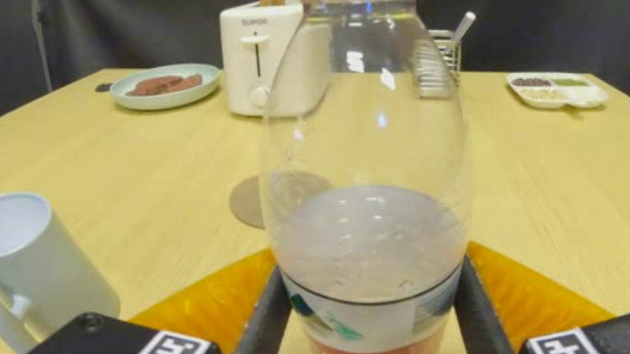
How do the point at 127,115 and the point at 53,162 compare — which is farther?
the point at 127,115

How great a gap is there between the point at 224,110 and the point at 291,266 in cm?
45.5

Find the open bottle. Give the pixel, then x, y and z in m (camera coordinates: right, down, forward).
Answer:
(365, 179), at (0.012, 0.001, 0.094)

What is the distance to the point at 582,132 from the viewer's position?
38.2cm

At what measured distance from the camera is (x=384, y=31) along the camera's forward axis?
84 millimetres

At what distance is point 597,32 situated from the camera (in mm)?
627

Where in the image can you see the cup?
[32, 266]

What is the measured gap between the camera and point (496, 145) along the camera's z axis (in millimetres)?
380

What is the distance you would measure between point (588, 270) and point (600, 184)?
0.127 metres

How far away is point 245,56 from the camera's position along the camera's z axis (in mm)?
461

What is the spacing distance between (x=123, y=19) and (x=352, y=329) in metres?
1.047

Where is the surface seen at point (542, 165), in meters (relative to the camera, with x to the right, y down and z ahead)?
(0.215, -0.004, 0.332)

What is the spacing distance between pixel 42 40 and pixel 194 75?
0.751m

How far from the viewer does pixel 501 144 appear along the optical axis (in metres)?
0.382

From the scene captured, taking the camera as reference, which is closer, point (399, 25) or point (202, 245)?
point (399, 25)

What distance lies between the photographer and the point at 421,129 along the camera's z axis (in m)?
0.091

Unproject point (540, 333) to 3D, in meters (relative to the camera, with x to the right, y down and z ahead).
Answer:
(0.056, 0.051, 0.084)

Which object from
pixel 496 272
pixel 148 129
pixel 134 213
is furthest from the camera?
pixel 148 129

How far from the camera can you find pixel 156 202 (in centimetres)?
33.5
